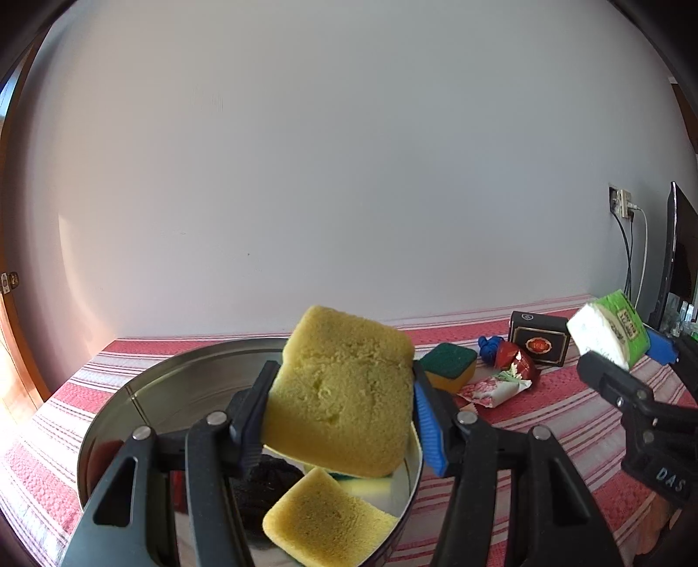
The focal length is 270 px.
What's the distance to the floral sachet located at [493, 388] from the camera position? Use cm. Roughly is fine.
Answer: 23 cm
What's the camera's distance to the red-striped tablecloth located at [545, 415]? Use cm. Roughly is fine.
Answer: 20 cm
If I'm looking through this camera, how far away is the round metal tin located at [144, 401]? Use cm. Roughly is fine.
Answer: 20 cm
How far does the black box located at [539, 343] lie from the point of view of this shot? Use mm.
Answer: 264 mm
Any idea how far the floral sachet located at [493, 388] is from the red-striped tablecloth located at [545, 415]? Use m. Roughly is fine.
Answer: 0.07 m
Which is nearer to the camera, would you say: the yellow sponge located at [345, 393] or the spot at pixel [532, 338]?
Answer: The yellow sponge located at [345, 393]
